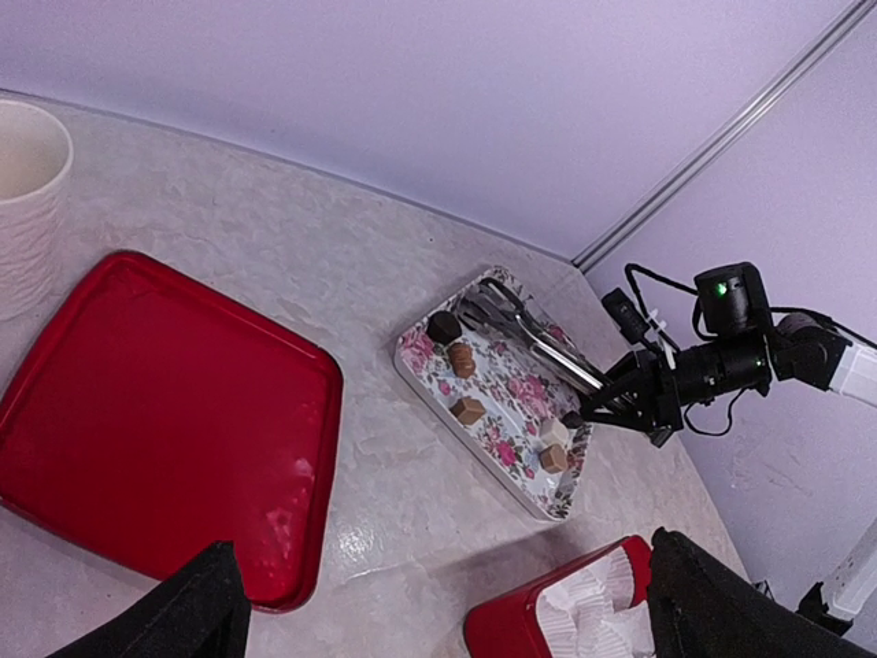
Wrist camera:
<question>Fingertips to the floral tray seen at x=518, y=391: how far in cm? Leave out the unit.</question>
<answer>40.1</answer>
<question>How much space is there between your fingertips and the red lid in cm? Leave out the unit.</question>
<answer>21.0</answer>
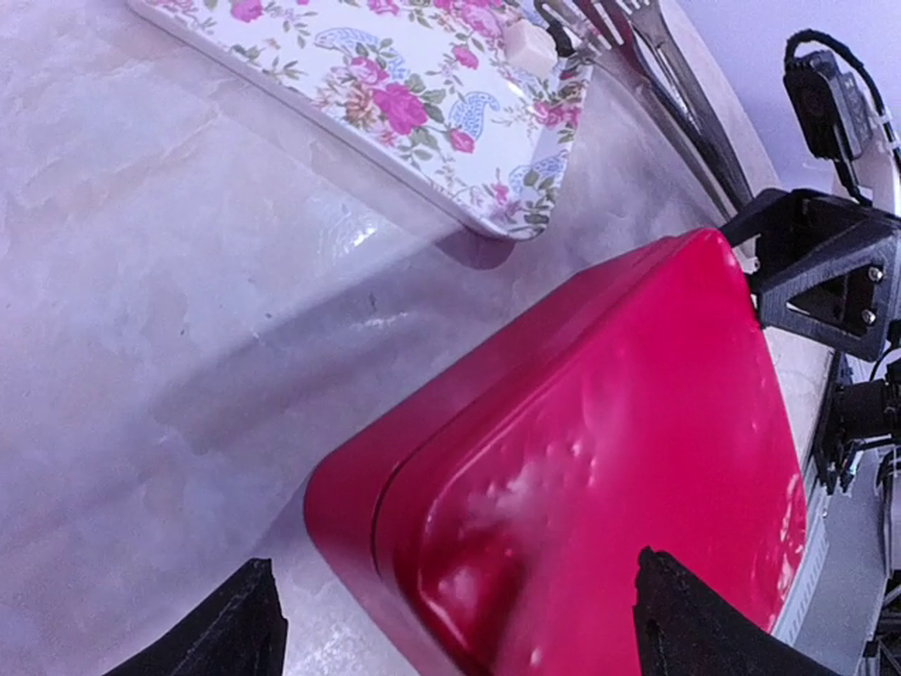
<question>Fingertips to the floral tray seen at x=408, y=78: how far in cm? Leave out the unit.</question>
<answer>19.4</answer>
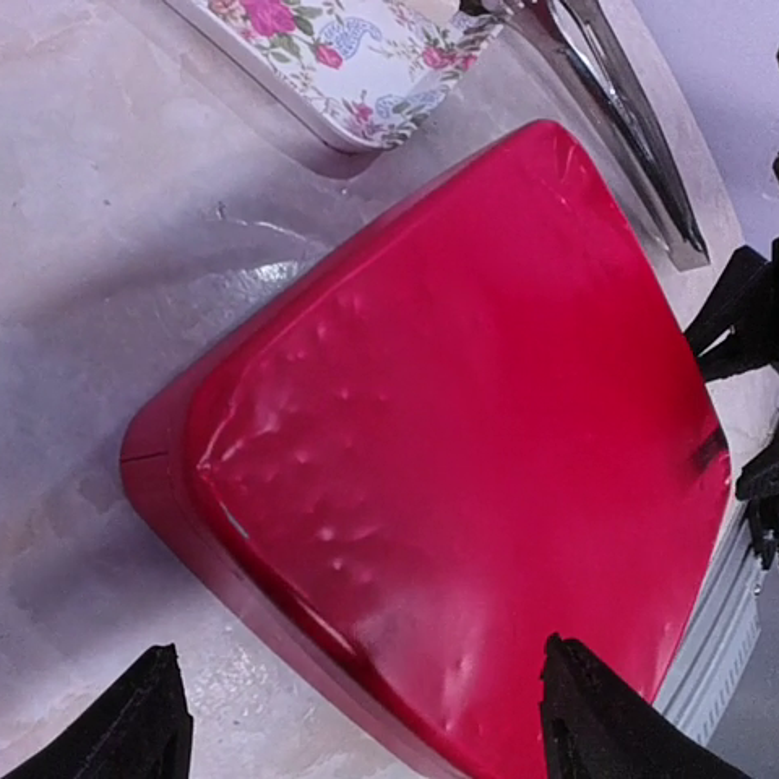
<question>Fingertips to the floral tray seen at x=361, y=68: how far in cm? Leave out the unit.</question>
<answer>22.0</answer>
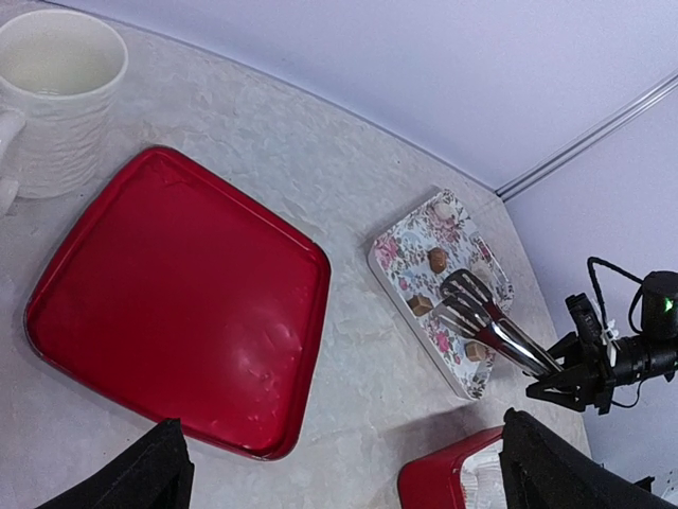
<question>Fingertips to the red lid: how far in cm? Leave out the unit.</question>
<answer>17.3</answer>
